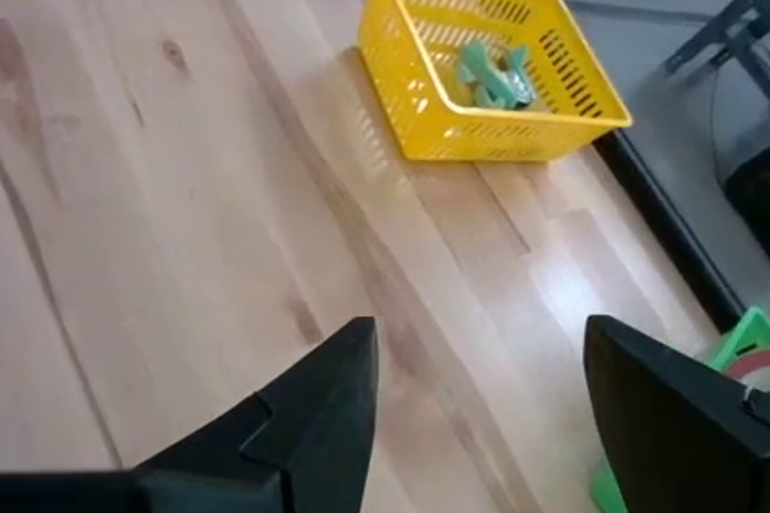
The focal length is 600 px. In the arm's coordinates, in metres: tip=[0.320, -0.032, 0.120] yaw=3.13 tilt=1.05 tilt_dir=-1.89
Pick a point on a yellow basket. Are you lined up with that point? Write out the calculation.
Yellow basket: at (439, 4)
Going straight down, the gripper lands at: (285, 498)
Offset right in the picture ≈ 0.042 m
Offset up in the picture ≈ 0.282 m
Picture right, in the arm's axes = (cos(yaw), sin(yaw)) = (cos(3.13), sin(3.13)) = (-1.000, 0.012)
Picture up, in the arm's axes = (-sin(yaw), cos(yaw)) = (-0.012, -1.000)
Move = offset right × picture right + offset up × picture up = 0.042 × (-1.000, 0.012) + 0.282 × (-0.012, -1.000) = (-0.045, -0.281) m
Target = tip + move = (0.320, -0.032) + (-0.045, -0.281) = (0.275, -0.313) m
Length of the move = √((-0.045)² + (-0.281)²) = 0.285 m
Lined up (within 0.02 m)? 0.285 ≥ 0.02, so no
